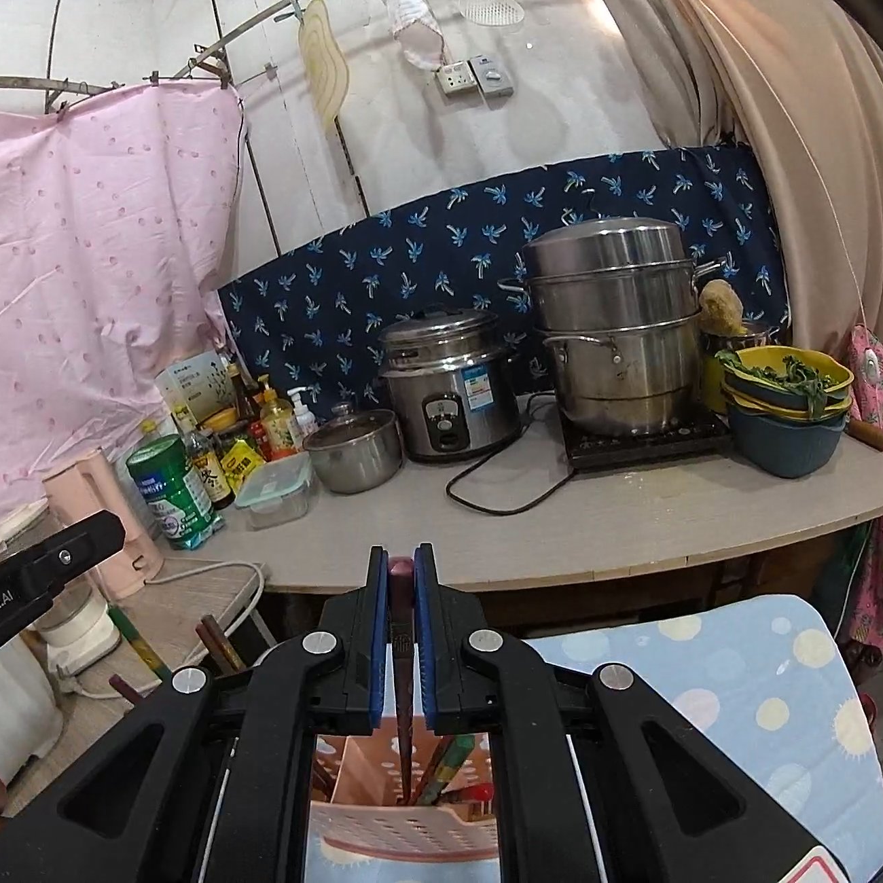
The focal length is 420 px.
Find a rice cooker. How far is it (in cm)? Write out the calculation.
Location: (446, 360)
Endpoints: (388, 391), (510, 378)
Apparent size = sqrt((510 - 388)**2 + (391 - 378)**2) = 123 px
Physical size ~ 22.8 cm
Distance = focal length * physical size / apparent size = 420 * 22.8 / 123 = 77.9 cm
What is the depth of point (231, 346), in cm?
114.1
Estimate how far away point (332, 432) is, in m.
0.79
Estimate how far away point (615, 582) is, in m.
0.46
